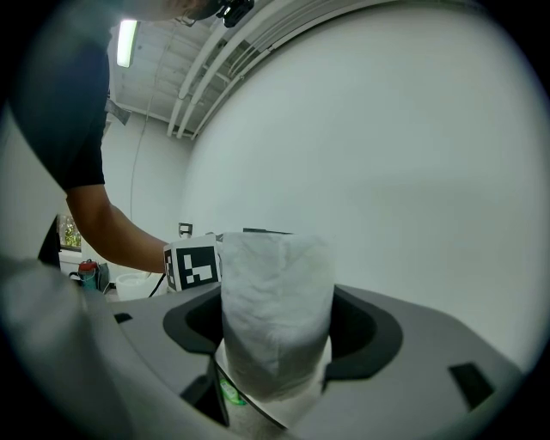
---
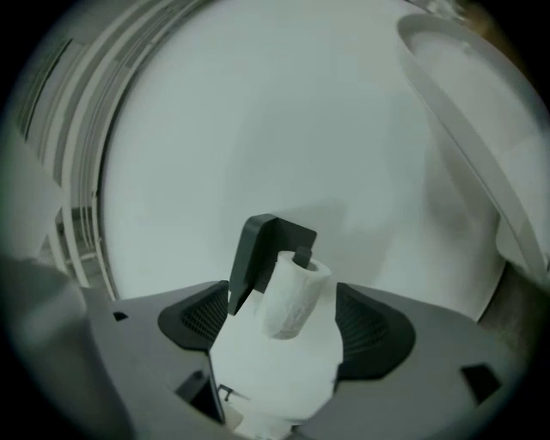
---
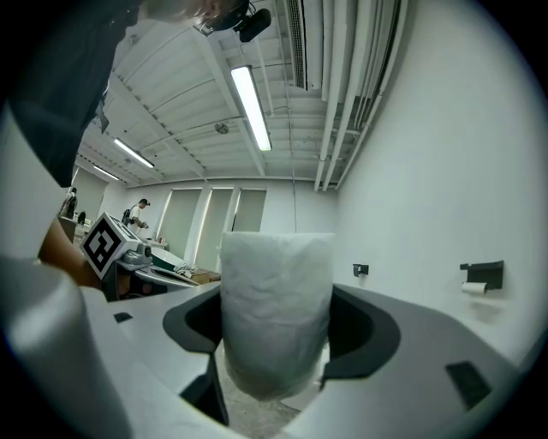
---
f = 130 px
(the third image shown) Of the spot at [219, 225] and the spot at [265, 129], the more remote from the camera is the spot at [219, 225].
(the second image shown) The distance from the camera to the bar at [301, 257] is 15 cm.
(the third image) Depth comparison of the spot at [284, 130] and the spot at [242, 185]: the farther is the spot at [242, 185].
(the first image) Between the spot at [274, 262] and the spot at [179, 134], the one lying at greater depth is the spot at [179, 134].
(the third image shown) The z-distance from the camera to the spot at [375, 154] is 109 cm.
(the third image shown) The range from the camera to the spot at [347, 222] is 188 cm.
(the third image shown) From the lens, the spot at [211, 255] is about 271 cm away.
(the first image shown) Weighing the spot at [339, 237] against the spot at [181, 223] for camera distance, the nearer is the spot at [339, 237].
